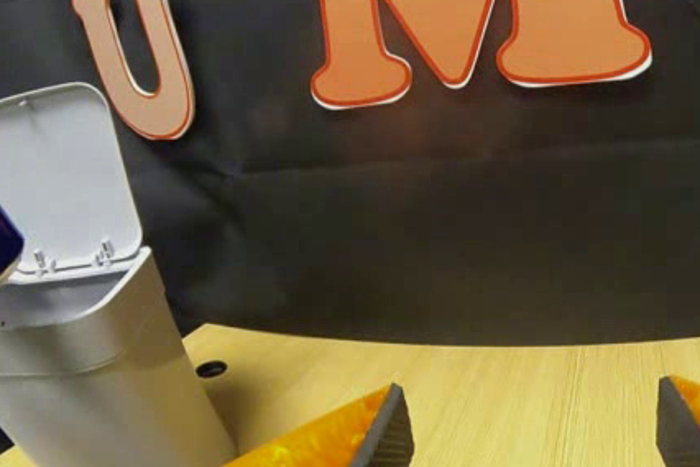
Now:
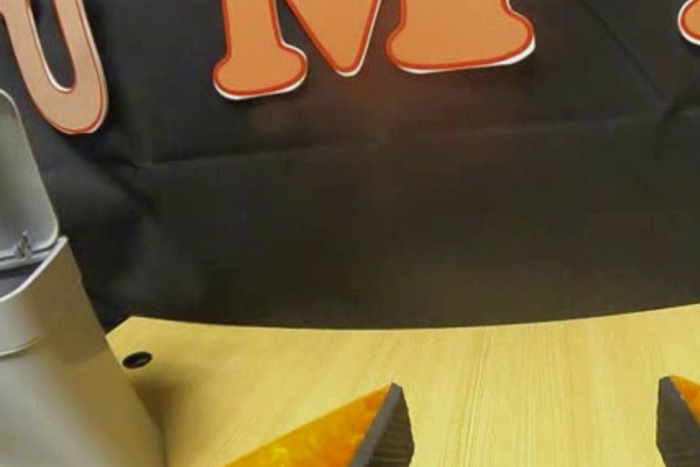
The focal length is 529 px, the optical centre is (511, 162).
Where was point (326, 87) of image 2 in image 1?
[430, 99]
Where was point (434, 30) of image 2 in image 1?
[547, 42]
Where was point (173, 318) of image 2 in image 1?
[251, 327]
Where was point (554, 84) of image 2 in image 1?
[666, 100]
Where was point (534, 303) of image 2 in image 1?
[634, 323]
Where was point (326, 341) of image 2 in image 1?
[415, 356]
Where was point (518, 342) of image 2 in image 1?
[615, 364]
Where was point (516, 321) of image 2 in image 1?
[614, 341]
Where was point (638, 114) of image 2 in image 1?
out of view
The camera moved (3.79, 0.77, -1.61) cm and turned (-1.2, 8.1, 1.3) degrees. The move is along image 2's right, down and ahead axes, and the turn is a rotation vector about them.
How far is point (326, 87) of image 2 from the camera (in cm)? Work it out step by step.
Match in image 1: (430, 99)
Lens distortion: too large to triangulate
Estimated depth ≈ 54.2 cm
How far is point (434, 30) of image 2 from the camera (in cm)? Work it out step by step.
Match in image 1: (547, 42)
Lens distortion: too large to triangulate
Estimated depth ≈ 51.6 cm
